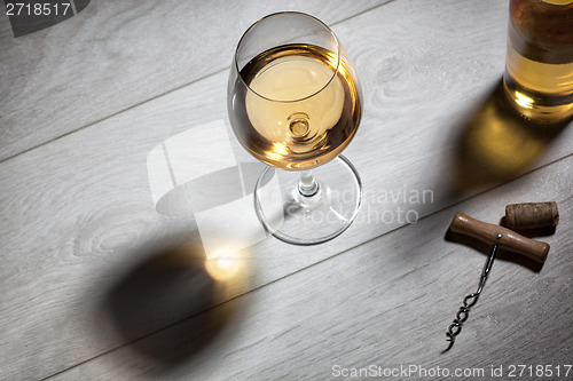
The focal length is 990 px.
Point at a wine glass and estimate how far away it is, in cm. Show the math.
Position in the image: (298, 124)
Opposite edges: (280, 14), (316, 243)
Apparent size = √((316 − 280)² + (243 − 14)²) = 232 px
Physical size ≈ 15.4 cm
Depth = focal length × physical size ÷ apparent size = 990 × 15.4 ÷ 232 = 65.7 cm
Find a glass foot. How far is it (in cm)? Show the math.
Position in the image: (308, 201)
Opposite edges: (257, 212), (361, 191)
Apparent size = √((361 − 257)² + (212 − 191)²) = 106 px
Physical size ≈ 8.1 cm
Depth = focal length × physical size ÷ apparent size = 990 × 8.1 ÷ 106 = 75.7 cm
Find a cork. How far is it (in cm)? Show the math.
Position in the image: (532, 215)
Opposite edges: (505, 216), (558, 214)
Apparent size = √((558 − 505)² + (216 − 214)²) = 53 px
Physical size ≈ 3.8 cm
Depth = focal length × physical size ÷ apparent size = 990 × 3.8 ÷ 53 = 71.0 cm
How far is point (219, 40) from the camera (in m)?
0.806
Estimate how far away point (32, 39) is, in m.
0.820
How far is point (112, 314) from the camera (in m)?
0.738
